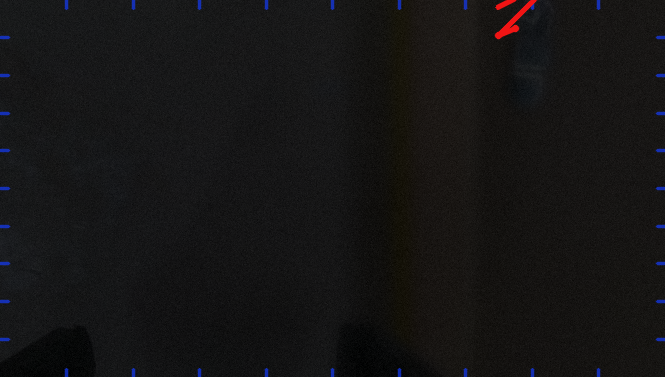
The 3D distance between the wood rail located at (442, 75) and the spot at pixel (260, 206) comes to 0.05 meters.
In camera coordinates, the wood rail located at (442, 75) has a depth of 0.17 meters.
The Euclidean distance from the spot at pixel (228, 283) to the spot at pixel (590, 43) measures 0.10 meters.
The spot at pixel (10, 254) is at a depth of 0.16 meters.
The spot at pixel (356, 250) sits 0.17 meters from the camera.
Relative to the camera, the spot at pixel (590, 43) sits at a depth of 0.17 meters.
